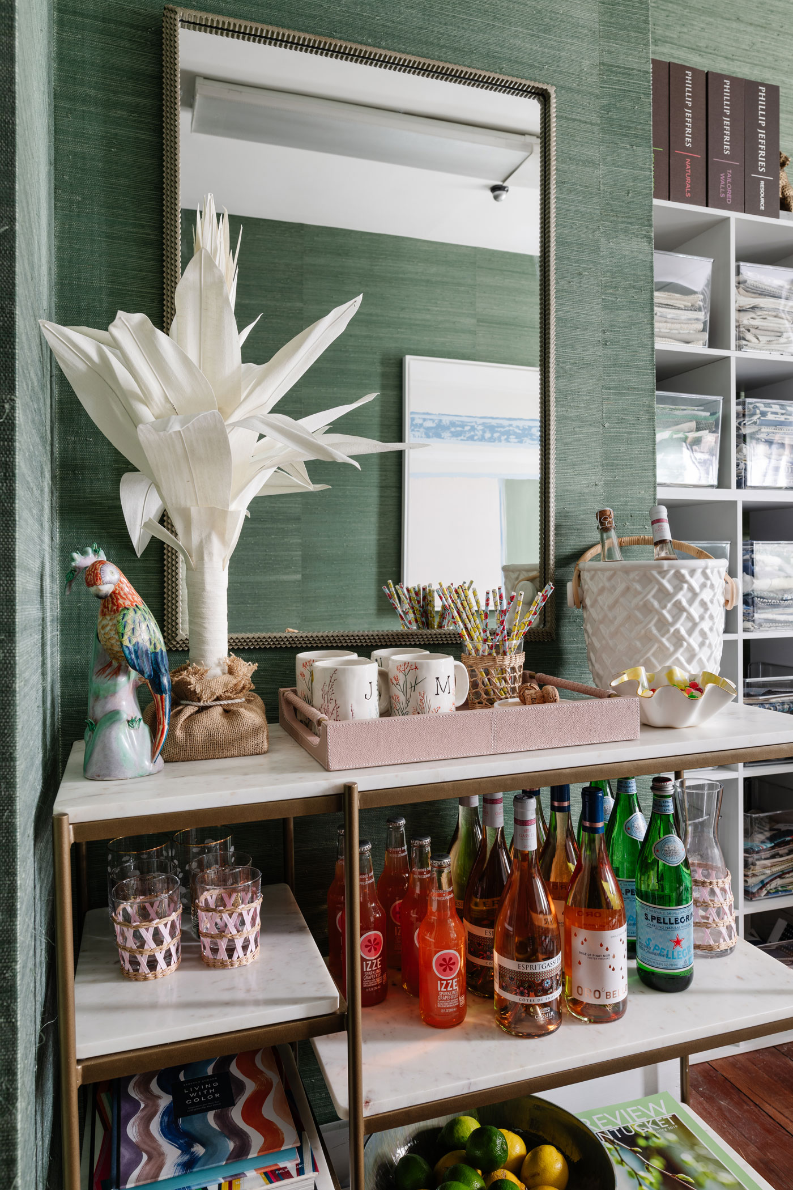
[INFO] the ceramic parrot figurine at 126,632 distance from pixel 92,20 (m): 0.9
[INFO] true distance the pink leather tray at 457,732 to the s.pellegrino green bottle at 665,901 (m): 0.5
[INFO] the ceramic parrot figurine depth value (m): 1.1
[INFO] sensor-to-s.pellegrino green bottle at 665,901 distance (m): 1.4
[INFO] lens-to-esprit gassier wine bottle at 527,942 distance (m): 1.3
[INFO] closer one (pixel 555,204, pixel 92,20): pixel 92,20
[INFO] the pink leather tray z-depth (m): 1.2
